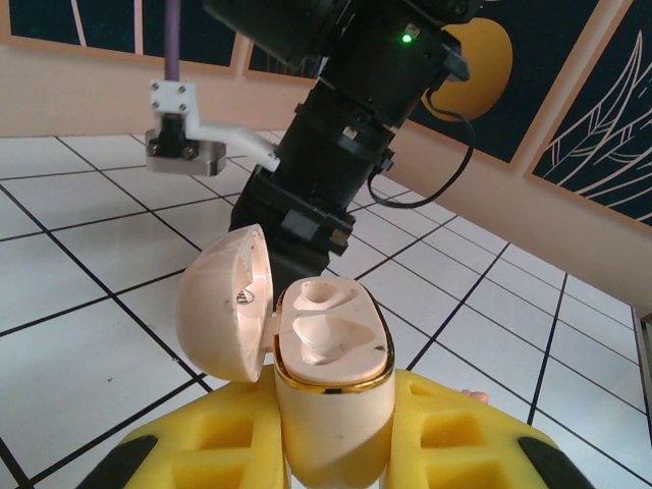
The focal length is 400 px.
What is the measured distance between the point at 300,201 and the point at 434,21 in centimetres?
11.3

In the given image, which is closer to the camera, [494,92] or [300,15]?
[300,15]

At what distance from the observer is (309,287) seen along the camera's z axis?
9.7 cm

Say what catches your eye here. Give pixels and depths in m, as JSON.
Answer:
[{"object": "white gridded table", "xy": [80, 326], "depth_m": 0.272}, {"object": "charging case", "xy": [330, 403], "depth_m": 0.064}, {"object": "lid", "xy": [220, 306], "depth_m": 0.065}, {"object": "green light", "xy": [408, 38], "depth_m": 0.202}]

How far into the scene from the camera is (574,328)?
497mm

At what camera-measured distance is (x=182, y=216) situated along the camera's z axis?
435mm

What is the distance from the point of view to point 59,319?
271mm

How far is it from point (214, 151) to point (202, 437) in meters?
0.192

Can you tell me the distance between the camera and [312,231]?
214 mm

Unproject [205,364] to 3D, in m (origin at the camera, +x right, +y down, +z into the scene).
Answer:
(-0.020, 0.020, 0.068)

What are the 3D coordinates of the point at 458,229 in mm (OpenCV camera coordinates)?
(225, -28, 672)

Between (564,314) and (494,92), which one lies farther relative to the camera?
(494,92)

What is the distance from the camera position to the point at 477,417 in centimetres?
6.7

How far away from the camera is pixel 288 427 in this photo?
0.069m

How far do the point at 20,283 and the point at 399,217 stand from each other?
19.24 inches

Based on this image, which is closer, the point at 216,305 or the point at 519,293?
the point at 216,305

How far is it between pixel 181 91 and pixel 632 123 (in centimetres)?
70.2

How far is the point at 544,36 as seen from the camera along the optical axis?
2.168 feet
